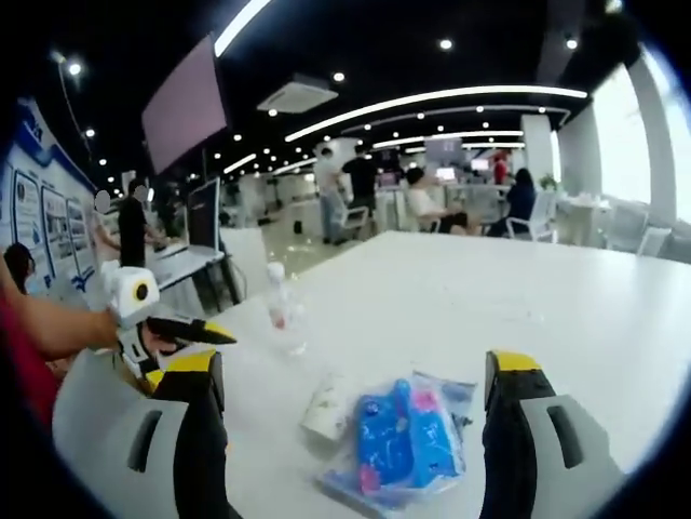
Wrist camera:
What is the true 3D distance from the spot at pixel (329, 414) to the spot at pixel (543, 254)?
892 millimetres.

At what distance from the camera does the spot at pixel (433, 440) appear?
155 millimetres.

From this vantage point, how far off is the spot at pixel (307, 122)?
4429 millimetres.

